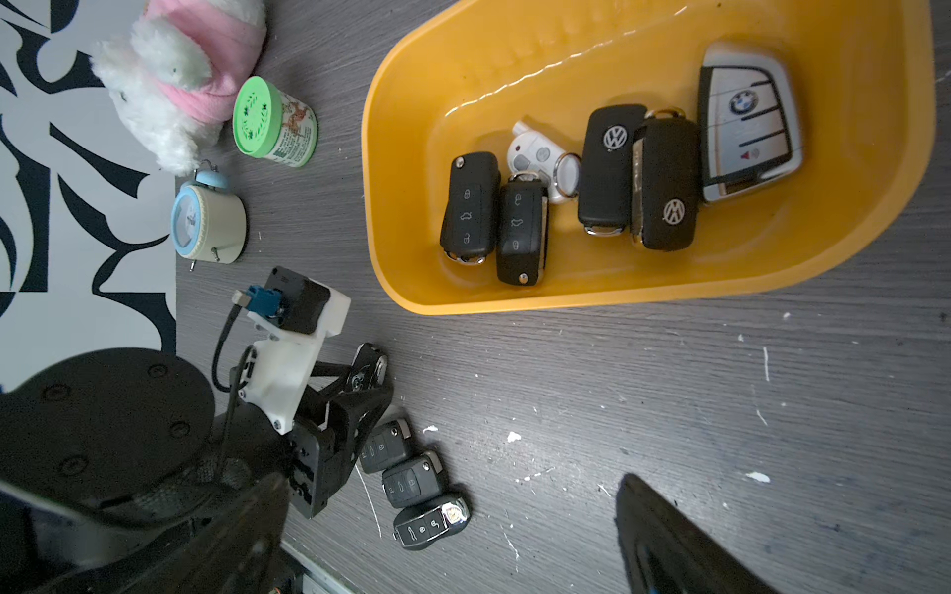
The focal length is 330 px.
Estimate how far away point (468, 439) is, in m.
0.27
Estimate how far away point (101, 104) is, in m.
0.51
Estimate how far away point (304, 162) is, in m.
0.36
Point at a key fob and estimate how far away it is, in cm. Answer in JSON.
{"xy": [467, 238], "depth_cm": 22.4}
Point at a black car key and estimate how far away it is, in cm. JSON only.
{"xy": [414, 481], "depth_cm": 28.2}
